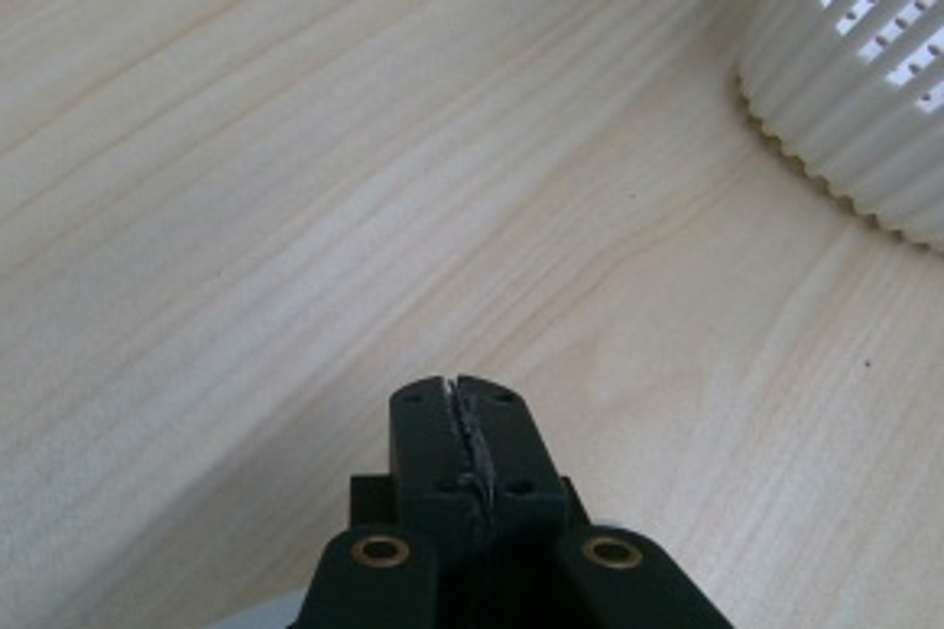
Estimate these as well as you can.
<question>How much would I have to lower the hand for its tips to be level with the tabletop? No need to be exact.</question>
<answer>0.02 m</answer>
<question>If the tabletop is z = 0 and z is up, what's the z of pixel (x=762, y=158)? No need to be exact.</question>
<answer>0.00 m</answer>
